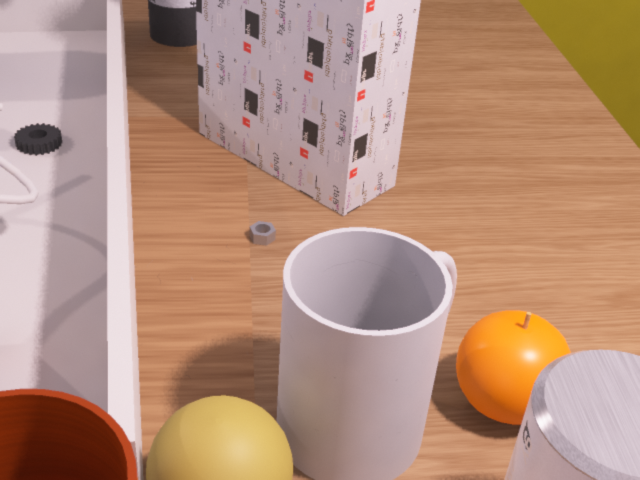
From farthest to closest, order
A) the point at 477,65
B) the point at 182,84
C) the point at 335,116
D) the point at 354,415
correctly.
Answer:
the point at 477,65 > the point at 182,84 > the point at 335,116 > the point at 354,415

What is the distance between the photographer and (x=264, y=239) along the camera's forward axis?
0.573 meters

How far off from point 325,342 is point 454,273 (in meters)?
0.108

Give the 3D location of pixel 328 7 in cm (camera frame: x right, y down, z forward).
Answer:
(0.5, -14.9, 53.5)

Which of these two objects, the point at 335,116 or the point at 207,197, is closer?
the point at 335,116

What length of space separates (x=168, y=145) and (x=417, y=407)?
357mm

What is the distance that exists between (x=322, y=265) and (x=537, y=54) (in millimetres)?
538

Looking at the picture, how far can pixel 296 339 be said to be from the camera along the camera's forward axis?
381 millimetres

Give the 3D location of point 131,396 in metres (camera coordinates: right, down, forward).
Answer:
(-0.081, 0.067, 0.360)

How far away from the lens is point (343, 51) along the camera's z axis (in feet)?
1.776

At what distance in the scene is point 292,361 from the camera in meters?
0.392

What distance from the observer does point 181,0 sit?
31.45 inches

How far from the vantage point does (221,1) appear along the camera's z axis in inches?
23.75

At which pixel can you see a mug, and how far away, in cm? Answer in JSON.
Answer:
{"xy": [353, 374], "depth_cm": 37.2}

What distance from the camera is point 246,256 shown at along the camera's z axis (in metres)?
0.565

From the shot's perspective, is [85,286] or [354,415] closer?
[354,415]

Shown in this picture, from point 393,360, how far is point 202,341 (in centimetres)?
16.4

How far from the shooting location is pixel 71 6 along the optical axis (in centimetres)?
81.8
